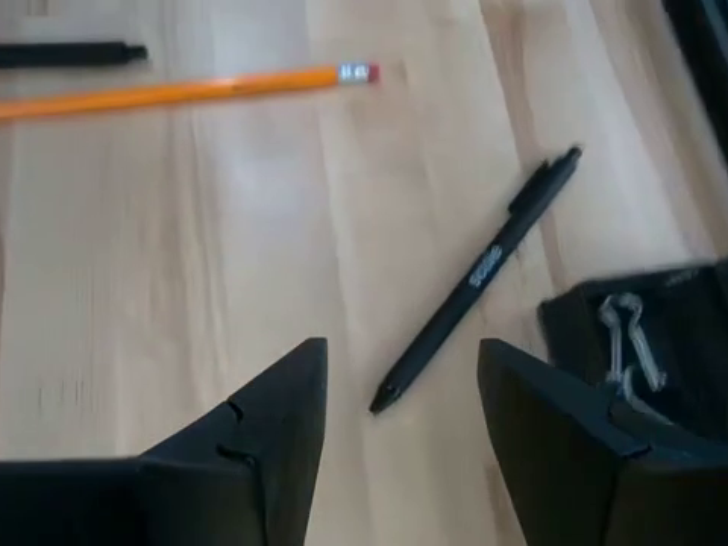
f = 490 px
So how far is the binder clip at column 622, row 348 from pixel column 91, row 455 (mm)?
Approximately 202 mm

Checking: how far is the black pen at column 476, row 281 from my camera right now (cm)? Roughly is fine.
Approximately 20 cm

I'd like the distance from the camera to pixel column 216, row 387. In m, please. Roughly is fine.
Approximately 0.19 m

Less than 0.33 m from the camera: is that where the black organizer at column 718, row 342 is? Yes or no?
Yes

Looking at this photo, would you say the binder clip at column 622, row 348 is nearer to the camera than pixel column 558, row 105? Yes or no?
Yes

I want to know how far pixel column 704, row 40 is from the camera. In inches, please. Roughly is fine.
Approximately 9 in

